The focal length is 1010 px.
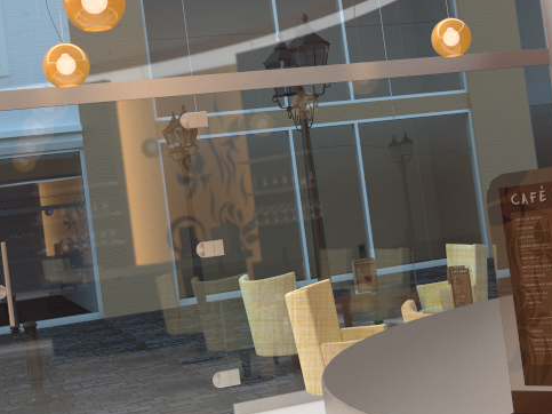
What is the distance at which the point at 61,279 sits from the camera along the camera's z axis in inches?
297

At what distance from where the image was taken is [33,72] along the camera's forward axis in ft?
24.8

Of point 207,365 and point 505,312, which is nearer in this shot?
point 505,312

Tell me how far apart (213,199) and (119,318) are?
1135mm

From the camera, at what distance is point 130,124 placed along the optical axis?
7738 mm

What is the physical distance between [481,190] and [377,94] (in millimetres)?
1224

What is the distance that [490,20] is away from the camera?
861 centimetres

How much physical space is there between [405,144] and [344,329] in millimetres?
2098

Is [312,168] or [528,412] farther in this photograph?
[312,168]

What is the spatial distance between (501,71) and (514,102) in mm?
293

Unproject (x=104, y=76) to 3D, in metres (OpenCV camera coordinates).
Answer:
(-1.28, -0.99, 7.70)

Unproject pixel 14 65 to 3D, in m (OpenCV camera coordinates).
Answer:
(-1.91, -1.03, 7.53)

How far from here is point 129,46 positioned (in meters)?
7.76

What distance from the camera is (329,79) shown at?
8173 millimetres

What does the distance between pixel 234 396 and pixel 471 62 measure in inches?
134

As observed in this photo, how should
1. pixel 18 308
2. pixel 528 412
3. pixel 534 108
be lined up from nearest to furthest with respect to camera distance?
pixel 528 412, pixel 18 308, pixel 534 108

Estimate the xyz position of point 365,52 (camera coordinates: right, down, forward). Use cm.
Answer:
(73, -127, 828)

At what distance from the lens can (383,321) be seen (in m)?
8.22

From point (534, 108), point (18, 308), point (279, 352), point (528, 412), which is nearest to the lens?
point (528, 412)

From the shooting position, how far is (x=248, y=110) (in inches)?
315

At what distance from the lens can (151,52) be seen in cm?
780

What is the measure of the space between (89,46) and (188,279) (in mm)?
1905
